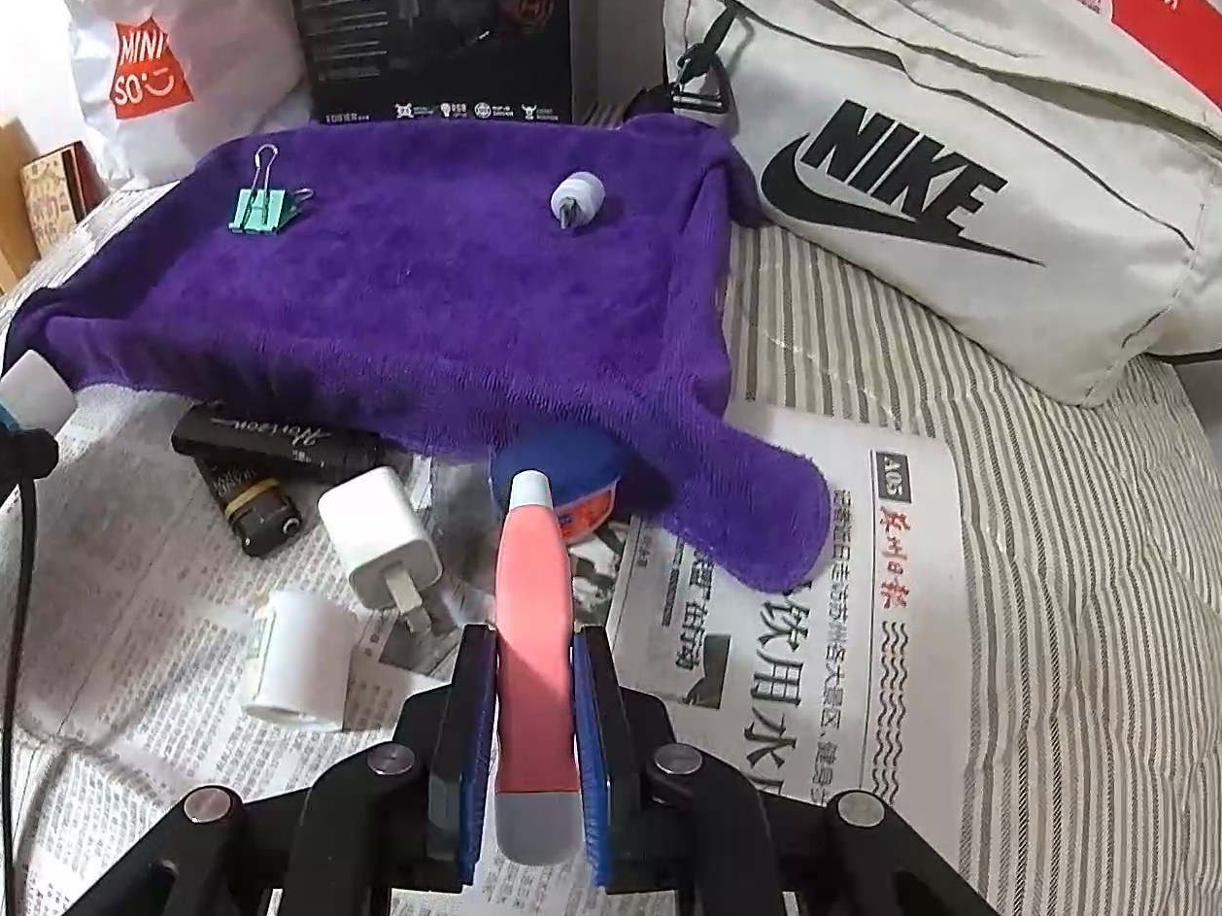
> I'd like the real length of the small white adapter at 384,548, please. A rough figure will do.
5cm
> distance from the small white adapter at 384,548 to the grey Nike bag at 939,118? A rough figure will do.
28cm
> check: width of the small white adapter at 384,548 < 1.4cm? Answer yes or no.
no
